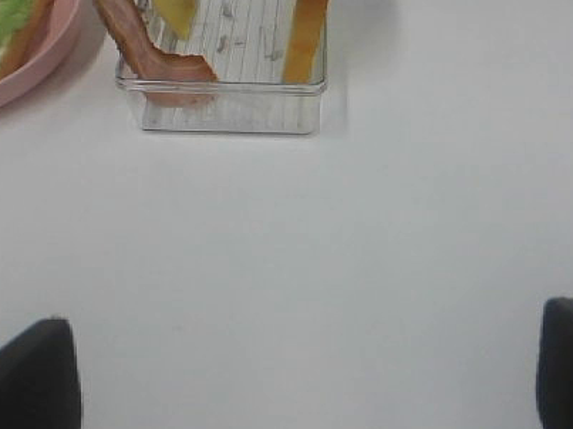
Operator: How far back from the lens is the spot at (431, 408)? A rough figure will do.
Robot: I'd say 14 inches.
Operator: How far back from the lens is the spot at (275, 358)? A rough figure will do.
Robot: I'd say 15 inches.
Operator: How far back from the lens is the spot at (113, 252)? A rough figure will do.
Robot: I'd say 17 inches.
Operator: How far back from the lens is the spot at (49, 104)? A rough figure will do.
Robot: I'd say 19 inches.
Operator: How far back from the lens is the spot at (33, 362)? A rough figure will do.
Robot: I'd say 4 inches.
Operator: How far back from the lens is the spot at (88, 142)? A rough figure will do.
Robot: I'd say 19 inches.
